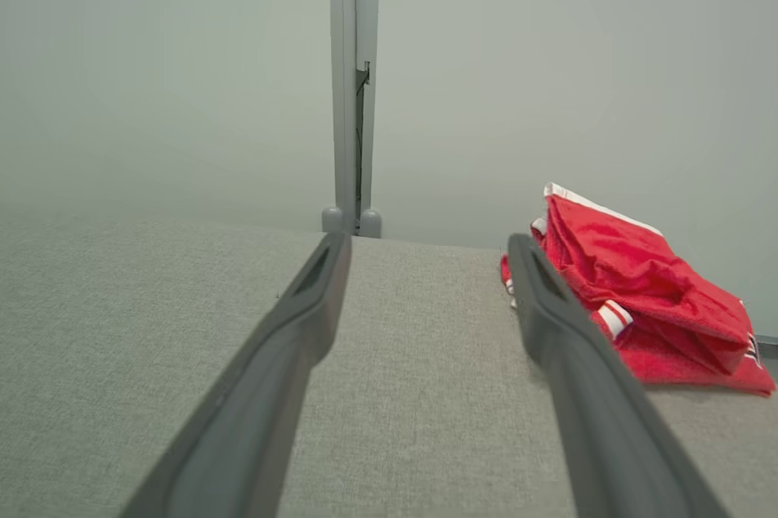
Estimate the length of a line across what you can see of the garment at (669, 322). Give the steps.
True size ≈ 22.2 cm
Endpoints: (544, 219), (756, 395)
Apparent size = sqrt((756 - 544)^2 + (395 - 219)^2) = 276 px
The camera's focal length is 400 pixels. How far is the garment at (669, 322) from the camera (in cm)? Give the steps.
Depth = focal length * true size / apparent size = 400 * 22.2 / 276 = 32.2 cm
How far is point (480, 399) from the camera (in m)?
0.276
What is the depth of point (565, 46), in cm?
59.3
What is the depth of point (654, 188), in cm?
69.3
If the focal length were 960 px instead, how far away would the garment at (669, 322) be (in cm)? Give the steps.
Depth = focal length * true size / apparent size = 960 * 22.2 / 276 = 77.2 cm
